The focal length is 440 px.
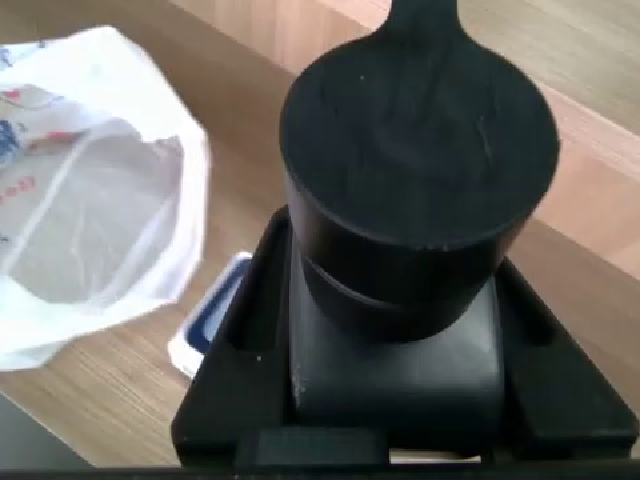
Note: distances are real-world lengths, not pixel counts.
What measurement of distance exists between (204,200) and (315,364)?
33.9 cm

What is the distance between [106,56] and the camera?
0.396 m

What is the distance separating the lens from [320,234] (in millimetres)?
51

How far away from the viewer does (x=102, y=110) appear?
0.462 meters

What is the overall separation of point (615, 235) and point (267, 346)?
0.541 metres

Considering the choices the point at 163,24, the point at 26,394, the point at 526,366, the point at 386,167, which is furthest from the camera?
the point at 163,24

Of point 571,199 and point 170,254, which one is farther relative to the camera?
point 571,199

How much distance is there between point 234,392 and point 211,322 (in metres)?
0.309

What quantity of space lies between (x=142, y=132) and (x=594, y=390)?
1.550 feet

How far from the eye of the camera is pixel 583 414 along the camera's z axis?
0.220 ft

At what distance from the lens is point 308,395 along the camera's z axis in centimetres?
7.0

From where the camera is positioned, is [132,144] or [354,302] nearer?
[354,302]

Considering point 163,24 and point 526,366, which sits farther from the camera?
point 163,24

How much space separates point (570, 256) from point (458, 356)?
0.539 metres

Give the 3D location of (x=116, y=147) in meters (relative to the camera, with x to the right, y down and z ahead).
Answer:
(-0.230, -0.106, 0.501)

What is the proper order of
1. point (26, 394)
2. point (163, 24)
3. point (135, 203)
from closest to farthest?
point (26, 394), point (135, 203), point (163, 24)

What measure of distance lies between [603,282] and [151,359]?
52.0cm

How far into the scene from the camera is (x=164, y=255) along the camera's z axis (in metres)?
0.392

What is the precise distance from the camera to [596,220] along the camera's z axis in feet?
1.603

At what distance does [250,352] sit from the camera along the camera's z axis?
0.081 m

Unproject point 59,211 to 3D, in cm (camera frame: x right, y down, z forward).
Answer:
(-27.2, -3.0, 46.2)

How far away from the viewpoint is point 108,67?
0.405 metres

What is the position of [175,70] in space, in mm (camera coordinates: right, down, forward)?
(-186, -220, 566)
